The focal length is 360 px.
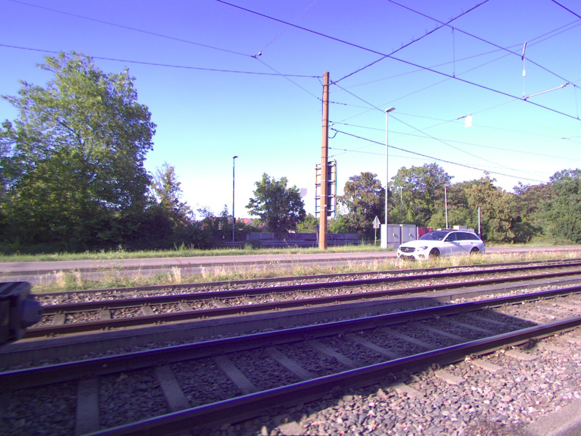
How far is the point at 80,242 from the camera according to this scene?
25.8 metres

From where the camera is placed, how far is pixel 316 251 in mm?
18536

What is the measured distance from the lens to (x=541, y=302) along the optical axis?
700cm

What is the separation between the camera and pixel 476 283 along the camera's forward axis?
8326mm

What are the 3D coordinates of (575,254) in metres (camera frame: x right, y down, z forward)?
(14.43, 1.75, 17.65)

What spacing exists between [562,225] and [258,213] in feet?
99.4

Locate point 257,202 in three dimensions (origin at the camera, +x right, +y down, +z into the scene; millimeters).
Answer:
(-3746, -1618, 40584)

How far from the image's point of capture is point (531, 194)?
6485 centimetres

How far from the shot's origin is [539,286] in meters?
8.75

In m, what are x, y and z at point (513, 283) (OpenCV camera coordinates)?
(5.49, 1.55, 8.64)

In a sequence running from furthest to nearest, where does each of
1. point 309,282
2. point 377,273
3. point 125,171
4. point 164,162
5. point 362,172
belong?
1. point 362,172
2. point 164,162
3. point 125,171
4. point 377,273
5. point 309,282

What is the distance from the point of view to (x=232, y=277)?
28.9ft

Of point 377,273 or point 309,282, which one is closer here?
point 309,282

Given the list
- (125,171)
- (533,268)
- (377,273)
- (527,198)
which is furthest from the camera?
(527,198)

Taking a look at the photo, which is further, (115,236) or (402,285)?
(115,236)

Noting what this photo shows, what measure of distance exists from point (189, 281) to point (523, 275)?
31.7 ft

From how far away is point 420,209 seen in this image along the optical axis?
61237 mm

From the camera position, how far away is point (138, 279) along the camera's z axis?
8051 millimetres

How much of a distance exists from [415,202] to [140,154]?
54641 mm

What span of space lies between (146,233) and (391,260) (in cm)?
2231

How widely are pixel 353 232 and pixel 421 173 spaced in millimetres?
19037

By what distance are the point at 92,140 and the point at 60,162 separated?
269 cm

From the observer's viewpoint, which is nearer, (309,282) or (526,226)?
(309,282)
